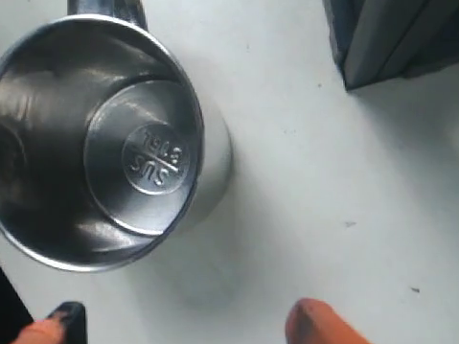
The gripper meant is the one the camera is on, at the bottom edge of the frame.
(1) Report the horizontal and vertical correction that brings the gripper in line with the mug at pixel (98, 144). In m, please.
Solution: 0.042 left and 0.026 up
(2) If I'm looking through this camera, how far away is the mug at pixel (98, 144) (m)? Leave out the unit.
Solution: 0.214
